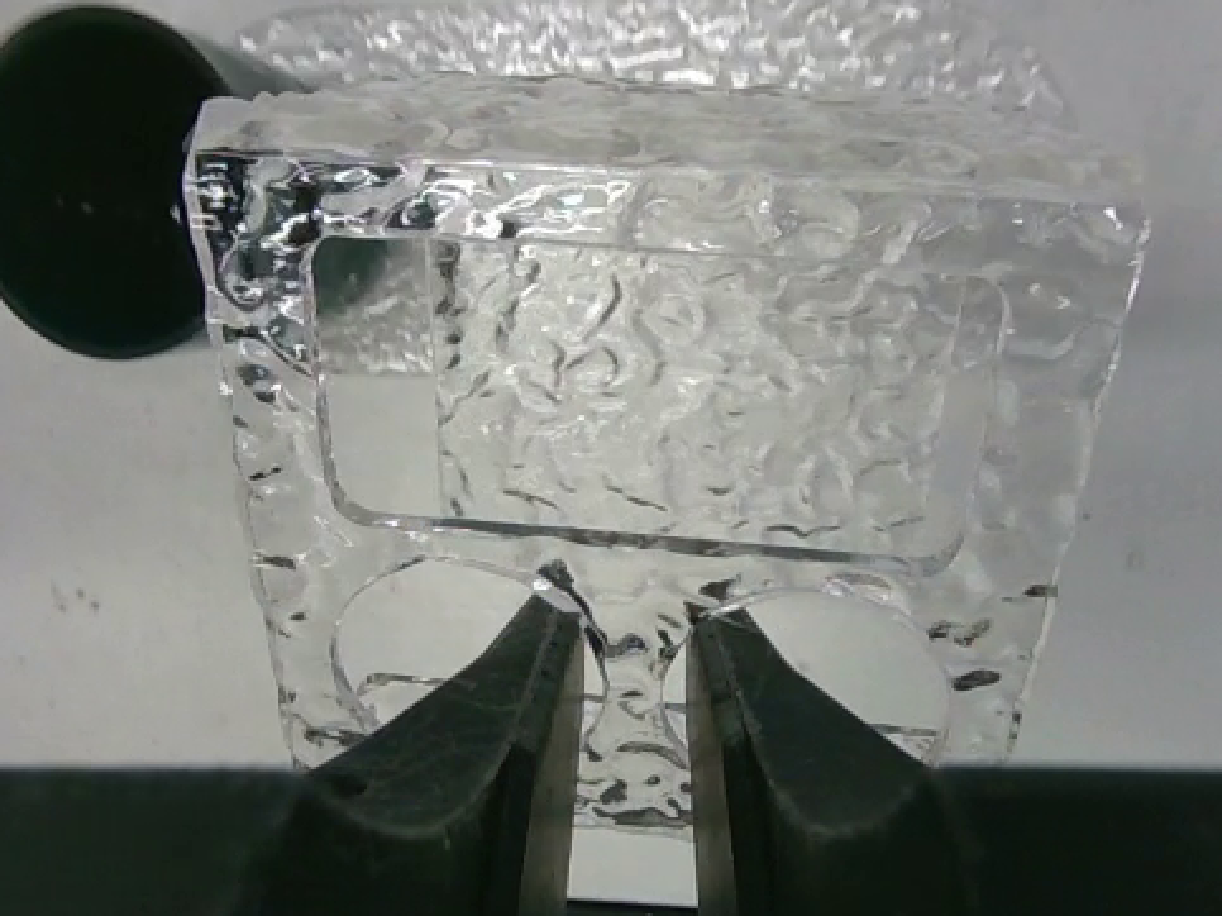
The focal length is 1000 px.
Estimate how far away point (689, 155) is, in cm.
10.3
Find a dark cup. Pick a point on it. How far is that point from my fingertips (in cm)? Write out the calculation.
Where the fingertips would meet: at (632, 598), depth ≈ 14.9 cm
Dark cup: at (82, 107), depth ≈ 28.2 cm
Ahead = object depth - fingertip depth = 28.2 - 14.9 = 13.3 cm
Right of the fingertips ≈ -16.0 cm
Down from the fingertips ≈ -12.3 cm
Distance = √(ahead² + right² + down²) = √(13.3² + (-16.0)² + (-12.3)²) = 24.2 cm
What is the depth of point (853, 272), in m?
0.103
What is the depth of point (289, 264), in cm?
10.8
